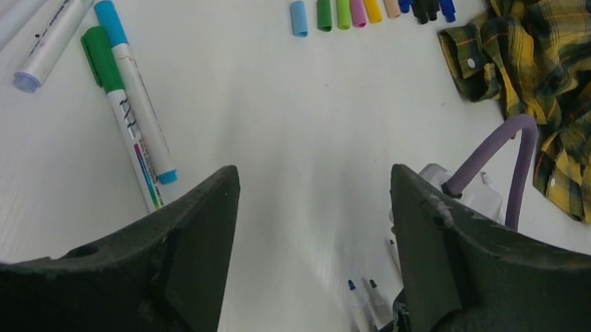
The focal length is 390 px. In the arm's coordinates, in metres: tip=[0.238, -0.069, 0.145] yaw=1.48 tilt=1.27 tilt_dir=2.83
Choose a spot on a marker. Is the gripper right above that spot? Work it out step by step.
Marker: pixel (34, 72)
Spot straight below the gripper: (193, 206)
Offset right in the image ≈ -0.098 m
Offset up in the image ≈ 0.065 m
Image right, in the arm's axes = (cos(yaw), sin(yaw)) = (cos(1.48), sin(1.48)) = (0.091, 0.996)
Image up, in the arm's axes = (-sin(yaw), cos(yaw)) = (-0.996, 0.091)
Move = offset right * image right + offset up * image up = -0.098 * (0.091, 0.996) + 0.065 * (-0.996, 0.091) = (-0.074, -0.092) m
Target = tip + move = (0.238, -0.069) + (-0.074, -0.092) = (0.164, -0.161) m
Length of the move = sqrt((-0.074)^2 + (-0.092)^2) = 0.118 m
Lined up (within 0.02 m)? 0.118 >= 0.02, so no
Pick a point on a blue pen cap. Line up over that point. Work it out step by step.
Blue pen cap: pixel (105, 8)
Spot straight below the gripper: (193, 206)
Offset right in the image ≈ -0.071 m
Offset up in the image ≈ 0.118 m
Image right, in the arm's axes = (cos(yaw), sin(yaw)) = (cos(1.48), sin(1.48)) = (0.091, 0.996)
Image up, in the arm's axes = (-sin(yaw), cos(yaw)) = (-0.996, 0.091)
Move = offset right * image right + offset up * image up = -0.071 * (0.091, 0.996) + 0.118 * (-0.996, 0.091) = (-0.124, -0.060) m
Target = tip + move = (0.238, -0.069) + (-0.124, -0.060) = (0.114, -0.129) m
Length of the move = sqrt((-0.124)^2 + (-0.060)^2) = 0.138 m
Lined up before moving (within 0.02 m)? 0.138 >= 0.02, so no
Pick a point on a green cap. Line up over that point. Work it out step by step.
Green cap: pixel (96, 45)
Spot straight below the gripper: (193, 206)
Offset right in the image ≈ -0.073 m
Offset up in the image ≈ 0.091 m
Image right, in the arm's axes = (cos(yaw), sin(yaw)) = (cos(1.48), sin(1.48)) = (0.091, 0.996)
Image up, in the arm's axes = (-sin(yaw), cos(yaw)) = (-0.996, 0.091)
Move = offset right * image right + offset up * image up = -0.073 * (0.091, 0.996) + 0.091 * (-0.996, 0.091) = (-0.097, -0.064) m
Target = tip + move = (0.238, -0.069) + (-0.097, -0.064) = (0.141, -0.133) m
Length of the move = sqrt((-0.097)^2 + (-0.064)^2) = 0.116 m
Lined up before moving (within 0.02 m)? 0.116 >= 0.02, so no
